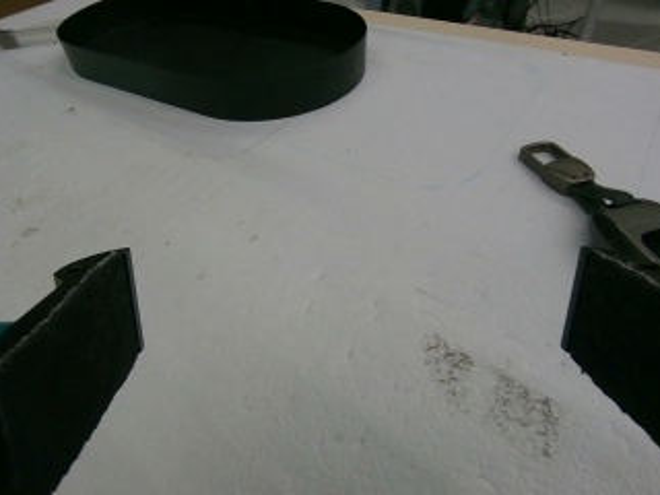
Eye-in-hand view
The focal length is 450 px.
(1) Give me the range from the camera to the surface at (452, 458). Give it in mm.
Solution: 145 mm
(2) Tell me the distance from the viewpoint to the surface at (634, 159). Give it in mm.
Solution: 251 mm
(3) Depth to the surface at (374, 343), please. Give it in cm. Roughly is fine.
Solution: 18 cm
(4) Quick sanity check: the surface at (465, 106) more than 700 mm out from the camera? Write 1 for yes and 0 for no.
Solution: 0
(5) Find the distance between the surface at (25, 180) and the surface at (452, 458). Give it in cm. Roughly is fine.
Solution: 28 cm
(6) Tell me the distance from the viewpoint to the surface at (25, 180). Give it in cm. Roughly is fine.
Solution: 27 cm
